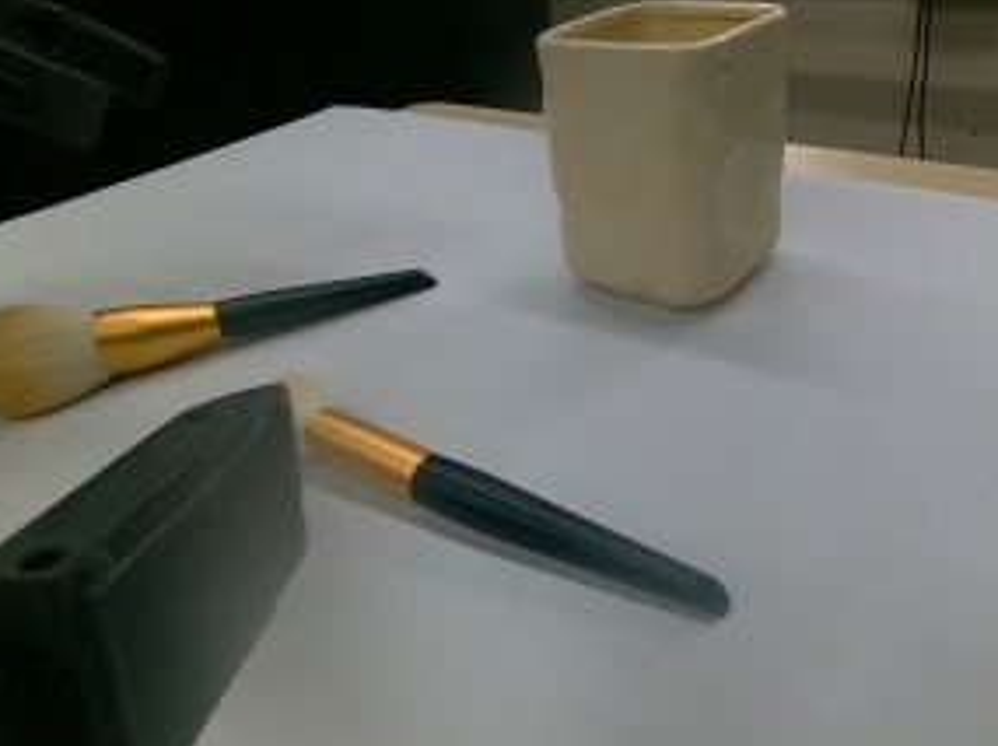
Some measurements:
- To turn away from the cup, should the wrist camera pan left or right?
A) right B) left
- B
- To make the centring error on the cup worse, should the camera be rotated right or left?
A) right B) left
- B
